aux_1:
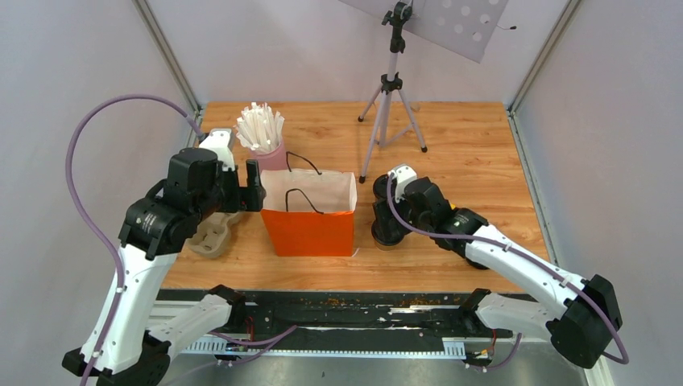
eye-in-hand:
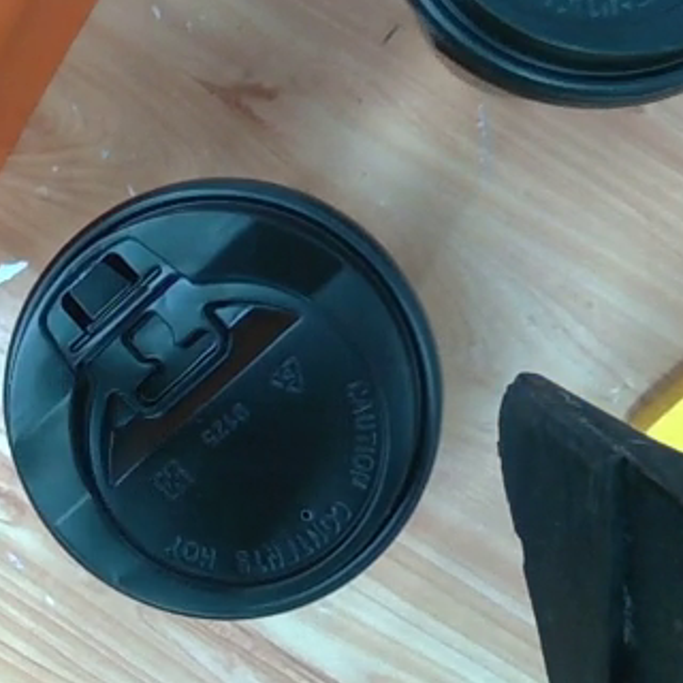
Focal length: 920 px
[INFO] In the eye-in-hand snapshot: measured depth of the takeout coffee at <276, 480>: 18 centimetres.
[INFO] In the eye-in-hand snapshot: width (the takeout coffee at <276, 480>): 8 centimetres.
